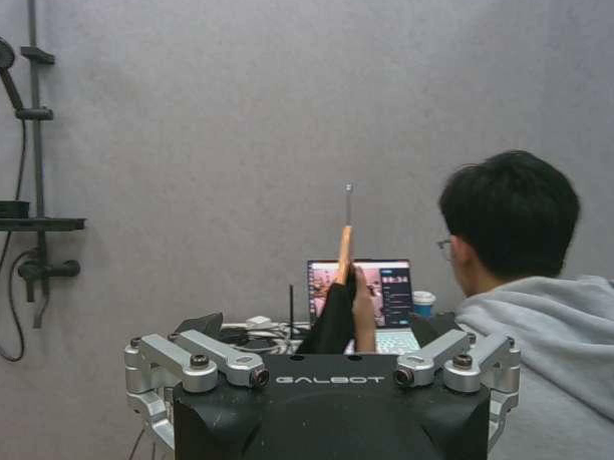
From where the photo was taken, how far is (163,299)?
4.694 ft

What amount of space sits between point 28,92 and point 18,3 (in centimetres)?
29.3

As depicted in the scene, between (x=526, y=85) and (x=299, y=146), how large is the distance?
2.955ft

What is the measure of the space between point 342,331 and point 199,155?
104.7 centimetres

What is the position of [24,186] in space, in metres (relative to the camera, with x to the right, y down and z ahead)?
(-0.989, -0.152, 1.341)

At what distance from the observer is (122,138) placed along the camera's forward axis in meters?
1.364

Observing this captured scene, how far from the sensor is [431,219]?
151.8 cm

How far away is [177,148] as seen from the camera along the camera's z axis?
1.388 metres

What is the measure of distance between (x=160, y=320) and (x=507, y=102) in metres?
1.544

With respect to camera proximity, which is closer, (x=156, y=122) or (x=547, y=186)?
(x=547, y=186)

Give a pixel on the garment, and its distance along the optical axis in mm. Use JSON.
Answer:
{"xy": [331, 323], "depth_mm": 535}

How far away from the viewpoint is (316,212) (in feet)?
4.806

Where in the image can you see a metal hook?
(348, 201)

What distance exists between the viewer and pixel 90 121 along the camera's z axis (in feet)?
4.420

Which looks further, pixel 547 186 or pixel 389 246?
pixel 389 246

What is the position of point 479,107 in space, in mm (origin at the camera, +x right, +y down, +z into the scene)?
(652, -464, 1495)

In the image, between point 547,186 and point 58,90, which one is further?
point 58,90

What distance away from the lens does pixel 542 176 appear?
57.8 centimetres

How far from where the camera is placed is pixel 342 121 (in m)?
1.444
